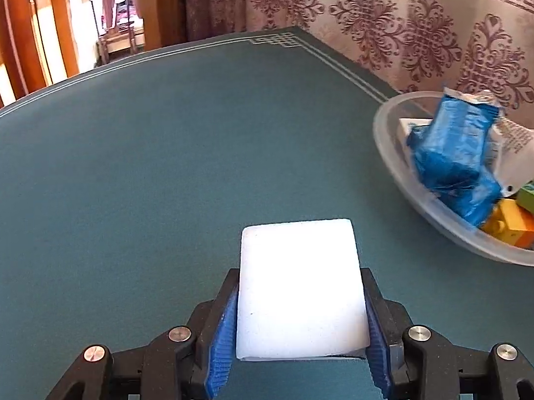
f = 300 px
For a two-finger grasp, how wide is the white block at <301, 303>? 4.4 centimeters wide.
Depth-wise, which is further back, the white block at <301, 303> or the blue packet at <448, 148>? I'd go with the blue packet.
